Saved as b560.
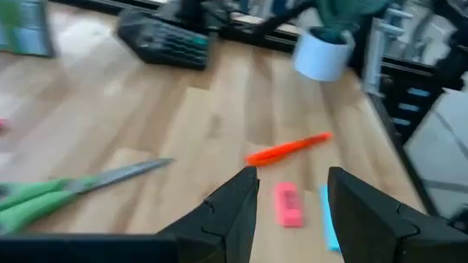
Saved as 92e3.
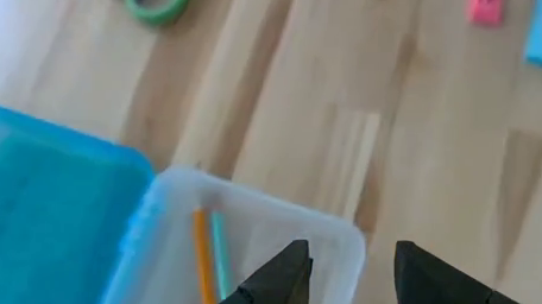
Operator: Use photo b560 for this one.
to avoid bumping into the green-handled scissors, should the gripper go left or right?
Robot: Right
